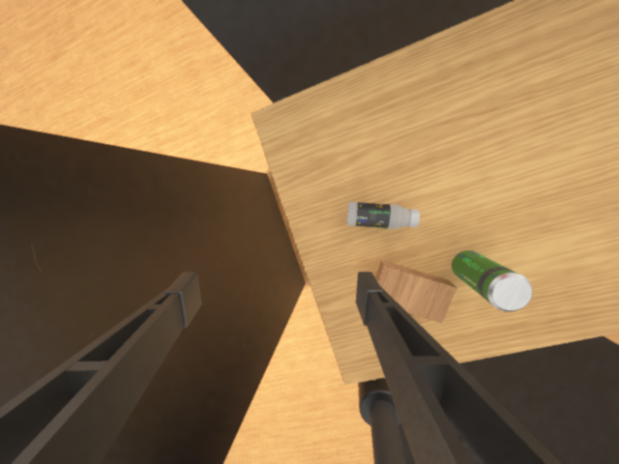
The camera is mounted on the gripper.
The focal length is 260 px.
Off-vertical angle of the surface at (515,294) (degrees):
90
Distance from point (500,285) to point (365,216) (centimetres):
20.6
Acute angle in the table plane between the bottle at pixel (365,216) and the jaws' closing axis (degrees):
3
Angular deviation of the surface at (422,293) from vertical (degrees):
90
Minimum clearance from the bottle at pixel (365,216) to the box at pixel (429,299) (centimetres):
6.2
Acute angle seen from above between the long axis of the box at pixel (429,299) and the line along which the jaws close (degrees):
15
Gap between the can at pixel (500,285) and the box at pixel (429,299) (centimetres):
1.4
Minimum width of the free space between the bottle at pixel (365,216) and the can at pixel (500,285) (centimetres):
9.0
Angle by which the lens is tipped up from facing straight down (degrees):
13
